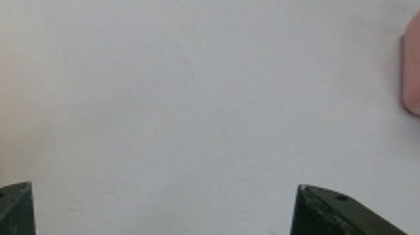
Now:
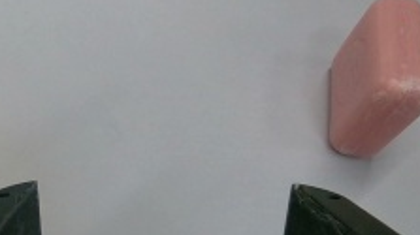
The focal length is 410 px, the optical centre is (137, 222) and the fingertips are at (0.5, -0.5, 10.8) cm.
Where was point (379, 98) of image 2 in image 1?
out of view
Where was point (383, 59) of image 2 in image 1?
out of view
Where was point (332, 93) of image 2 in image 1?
[406, 54]
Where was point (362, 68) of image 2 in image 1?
out of view
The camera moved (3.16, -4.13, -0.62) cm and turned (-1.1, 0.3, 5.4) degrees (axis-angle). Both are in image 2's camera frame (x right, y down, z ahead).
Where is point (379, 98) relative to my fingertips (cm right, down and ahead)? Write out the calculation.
In image 1: out of view, so can't triangulate
Depth by eye ≈ 19.8 cm
Right of the camera = (x − centre x) × depth ÷ focal length = (379 − 137) × 19.8 ÷ 410 = 11.7 cm
Down from the camera = (y − centre y) × depth ÷ focal length = (98 − 222) × 19.8 ÷ 410 = -6.0 cm
Offset = (right, down, depth) − fingertips = (11.7, -6.0, 19.8) − (0.5, -0.5, 10.8) = (11.2, -5.5, 9.0) cm
If I closed now, would that point be between the fingertips? no
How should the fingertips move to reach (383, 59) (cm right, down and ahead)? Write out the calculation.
In image 1: out of view, so can't triangulate
Depth by eye ≈ 20.4 cm
Right of the camera = (x − centre x) × depth ÷ focal length = (383 − 137) × 20.4 ÷ 410 = 12.2 cm
Down from the camera = (y − centre y) × depth ÷ focal length = (59 − 222) × 20.4 ÷ 410 = -8.1 cm
Offset = (right, down, depth) − fingertips = (12.2, -8.1, 20.4) − (0.5, -0.5, 10.8) = (11.7, -7.6, 9.6) cm
If I closed now, would that point be between the fingertips? no
